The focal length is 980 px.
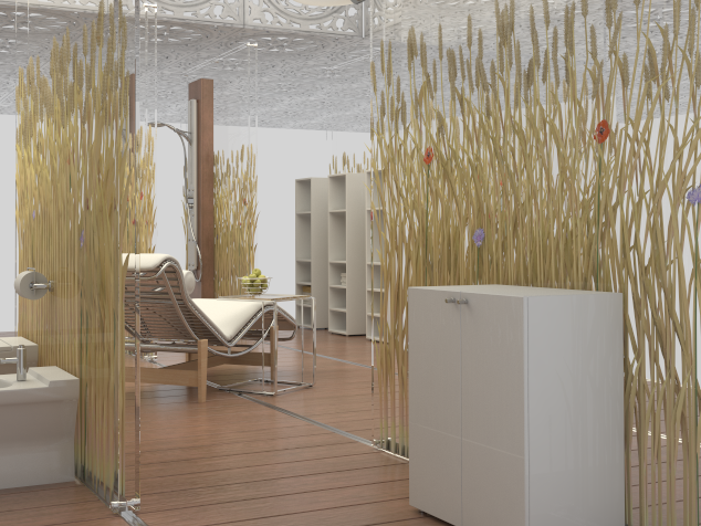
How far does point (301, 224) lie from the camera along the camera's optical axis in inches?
385

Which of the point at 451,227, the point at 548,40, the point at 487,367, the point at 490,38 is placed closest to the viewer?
the point at 487,367

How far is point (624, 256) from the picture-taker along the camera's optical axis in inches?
114

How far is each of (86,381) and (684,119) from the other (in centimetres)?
214

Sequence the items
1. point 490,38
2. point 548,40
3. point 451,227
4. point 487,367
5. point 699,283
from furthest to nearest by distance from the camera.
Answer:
point 451,227
point 490,38
point 548,40
point 487,367
point 699,283

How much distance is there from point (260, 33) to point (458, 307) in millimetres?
6536

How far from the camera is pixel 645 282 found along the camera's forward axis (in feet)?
9.28

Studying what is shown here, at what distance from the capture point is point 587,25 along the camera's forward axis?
9.85ft

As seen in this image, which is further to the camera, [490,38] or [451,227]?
[451,227]

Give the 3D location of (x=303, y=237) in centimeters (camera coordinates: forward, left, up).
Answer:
(978, 47, 26)

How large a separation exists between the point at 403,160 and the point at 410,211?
0.21m

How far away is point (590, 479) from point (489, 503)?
0.96 feet

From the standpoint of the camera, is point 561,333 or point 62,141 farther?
point 62,141

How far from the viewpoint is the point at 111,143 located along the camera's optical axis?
314cm

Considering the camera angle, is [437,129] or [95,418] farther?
[437,129]

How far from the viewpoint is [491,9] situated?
341 centimetres

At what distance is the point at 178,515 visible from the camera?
316cm

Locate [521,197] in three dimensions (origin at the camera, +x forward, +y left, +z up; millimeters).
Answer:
(3294, -567, 220)

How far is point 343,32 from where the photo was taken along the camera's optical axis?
9236mm

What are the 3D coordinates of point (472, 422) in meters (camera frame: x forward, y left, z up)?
(2.94, -0.36, -0.47)

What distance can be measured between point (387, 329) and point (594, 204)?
129 cm

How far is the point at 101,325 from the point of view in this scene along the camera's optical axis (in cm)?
327

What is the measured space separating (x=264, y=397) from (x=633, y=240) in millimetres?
3044
